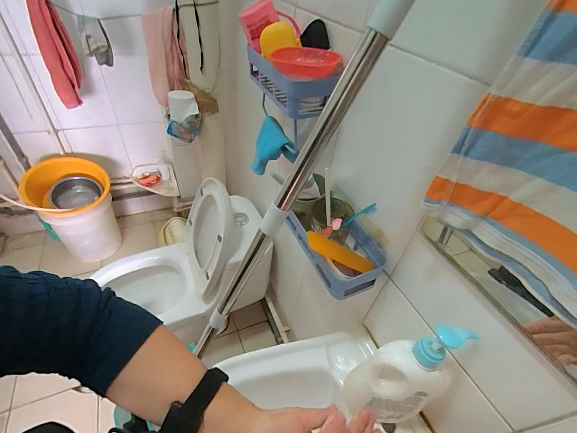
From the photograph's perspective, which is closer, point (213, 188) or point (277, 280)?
point (213, 188)

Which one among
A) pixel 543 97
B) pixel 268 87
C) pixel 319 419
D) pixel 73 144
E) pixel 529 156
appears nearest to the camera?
pixel 543 97

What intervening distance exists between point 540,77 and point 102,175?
69.37 inches

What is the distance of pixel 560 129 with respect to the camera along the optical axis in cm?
24.5

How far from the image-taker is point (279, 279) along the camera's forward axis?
3.655ft

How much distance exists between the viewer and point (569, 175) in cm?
25.3

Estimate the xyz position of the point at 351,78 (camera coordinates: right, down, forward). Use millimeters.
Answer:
(61, -136, 284)

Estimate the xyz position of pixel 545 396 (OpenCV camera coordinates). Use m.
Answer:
(0.288, 0.202, 0.322)

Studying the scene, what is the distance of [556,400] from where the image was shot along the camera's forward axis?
1.021 feet

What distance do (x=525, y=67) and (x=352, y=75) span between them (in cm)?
13.7

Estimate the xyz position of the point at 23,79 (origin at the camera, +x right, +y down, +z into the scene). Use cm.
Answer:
(-115.3, -59.4, 121.6)

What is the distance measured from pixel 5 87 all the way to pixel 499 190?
1.793 m

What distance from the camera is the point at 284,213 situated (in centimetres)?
37.0

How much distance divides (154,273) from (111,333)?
1.102 metres

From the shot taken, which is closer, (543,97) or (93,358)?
(543,97)

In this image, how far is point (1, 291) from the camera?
0.214 metres

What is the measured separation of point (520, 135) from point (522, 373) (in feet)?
0.917

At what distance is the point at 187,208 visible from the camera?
1.662m

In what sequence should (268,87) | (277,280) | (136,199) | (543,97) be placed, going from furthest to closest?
1. (136,199)
2. (277,280)
3. (268,87)
4. (543,97)

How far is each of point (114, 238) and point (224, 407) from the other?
178.6 cm

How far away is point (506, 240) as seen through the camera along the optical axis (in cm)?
30.6

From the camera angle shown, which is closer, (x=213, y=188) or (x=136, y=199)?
(x=213, y=188)

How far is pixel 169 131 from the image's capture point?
1.031 metres
